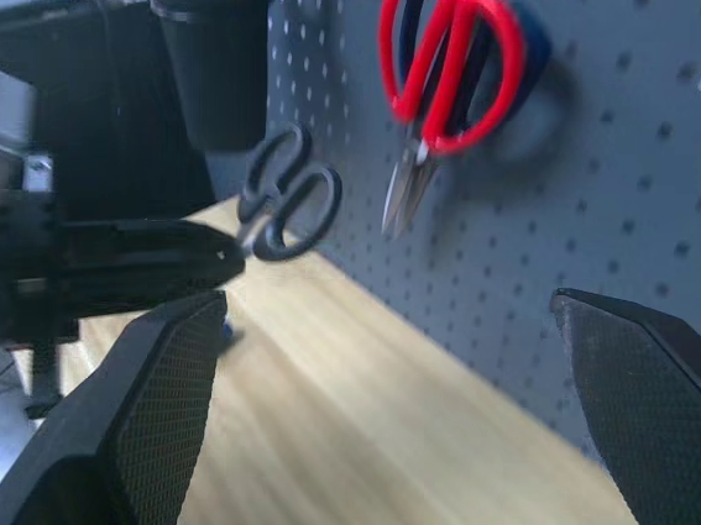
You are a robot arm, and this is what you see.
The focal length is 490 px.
Which is closer: the black scissors located at 289,199, pixel 419,125?
Answer: black scissors located at 289,199
Does pixel 255,298 or pixel 652,271 sit farther from the camera?
Answer: pixel 255,298
Relative to the camera, is pixel 376,405 nearer than pixel 205,331?
Answer: no
Could you figure out which of pixel 56,345 and pixel 420,106 is farther away?
Answer: pixel 420,106
